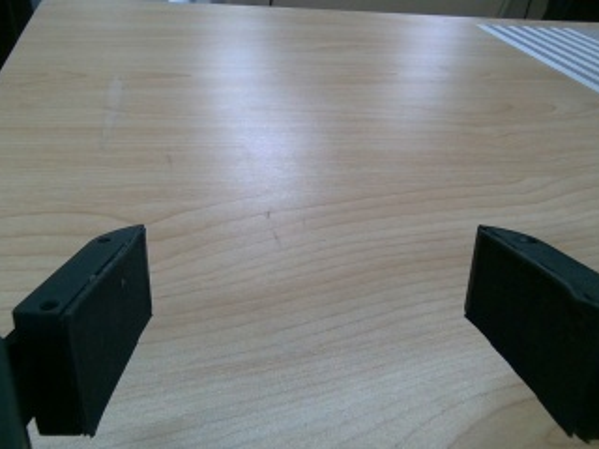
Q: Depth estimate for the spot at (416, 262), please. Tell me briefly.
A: I'd estimate 187 mm.
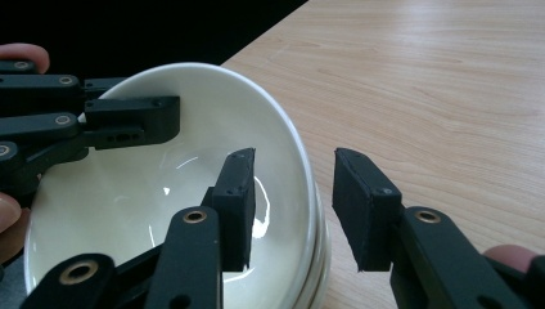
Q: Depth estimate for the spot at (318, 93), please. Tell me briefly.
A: I'd estimate 321 mm.
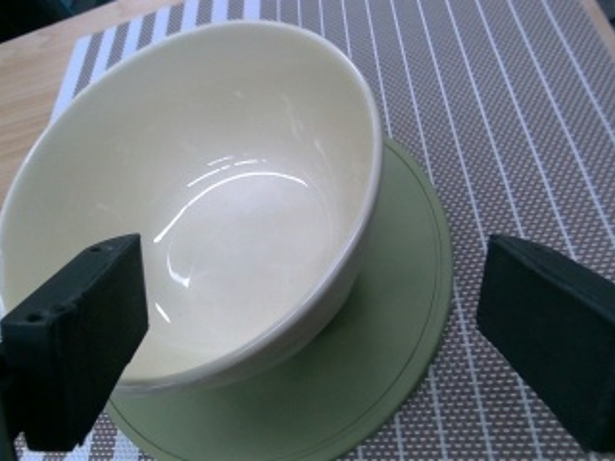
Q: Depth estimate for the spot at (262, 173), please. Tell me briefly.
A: I'd estimate 172 mm.
